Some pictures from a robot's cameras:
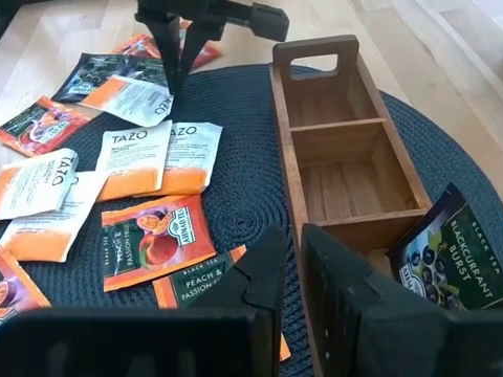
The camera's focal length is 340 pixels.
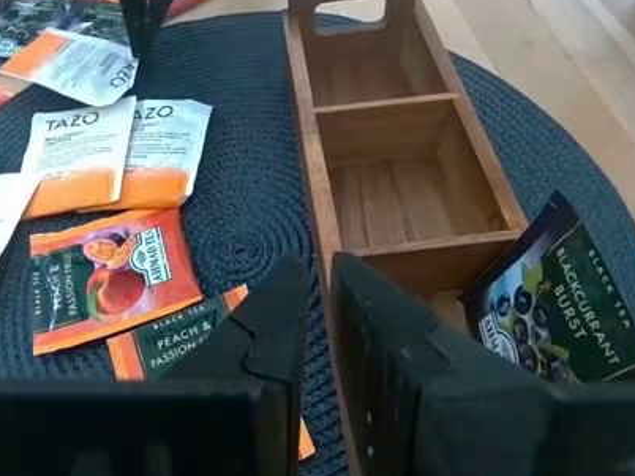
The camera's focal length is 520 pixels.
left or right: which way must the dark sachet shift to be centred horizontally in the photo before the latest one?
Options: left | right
left

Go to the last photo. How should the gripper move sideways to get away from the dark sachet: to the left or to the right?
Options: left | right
left

